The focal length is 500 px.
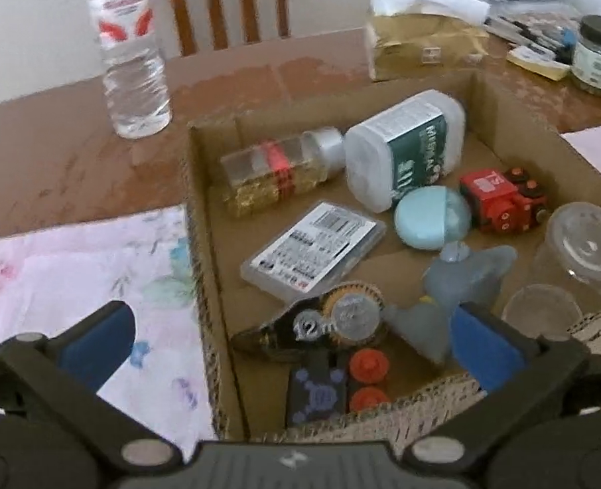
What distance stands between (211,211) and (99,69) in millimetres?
1024

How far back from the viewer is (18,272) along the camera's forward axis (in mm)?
344

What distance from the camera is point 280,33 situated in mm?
1156

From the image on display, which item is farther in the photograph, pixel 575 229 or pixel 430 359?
pixel 430 359

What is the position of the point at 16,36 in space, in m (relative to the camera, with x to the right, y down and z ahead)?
(-0.735, -0.516, 1.041)

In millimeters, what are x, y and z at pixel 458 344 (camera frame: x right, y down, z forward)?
(43, 28, 130)

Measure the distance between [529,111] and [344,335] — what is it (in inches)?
8.51

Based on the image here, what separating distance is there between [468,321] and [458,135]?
0.824 ft

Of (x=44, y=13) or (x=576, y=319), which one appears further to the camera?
(x=44, y=13)

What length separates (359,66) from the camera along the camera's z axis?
543mm

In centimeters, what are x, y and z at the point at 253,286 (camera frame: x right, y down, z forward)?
(-2.9, 2.7, 30.9)

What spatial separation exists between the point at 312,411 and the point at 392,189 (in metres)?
0.167

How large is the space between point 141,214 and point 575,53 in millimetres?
498

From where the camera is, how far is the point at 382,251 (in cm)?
32.4

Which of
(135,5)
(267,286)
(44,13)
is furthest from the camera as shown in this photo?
(44,13)

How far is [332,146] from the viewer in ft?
1.157

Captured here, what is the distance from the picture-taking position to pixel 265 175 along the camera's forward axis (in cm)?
33.3

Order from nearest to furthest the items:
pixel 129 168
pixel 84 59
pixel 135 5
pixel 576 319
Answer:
pixel 576 319
pixel 135 5
pixel 129 168
pixel 84 59

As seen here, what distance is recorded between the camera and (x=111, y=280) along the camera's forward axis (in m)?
0.339

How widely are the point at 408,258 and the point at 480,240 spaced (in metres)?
0.054

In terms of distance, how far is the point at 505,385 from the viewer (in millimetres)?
79

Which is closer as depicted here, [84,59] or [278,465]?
[278,465]

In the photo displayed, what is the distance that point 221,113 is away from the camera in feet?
1.614
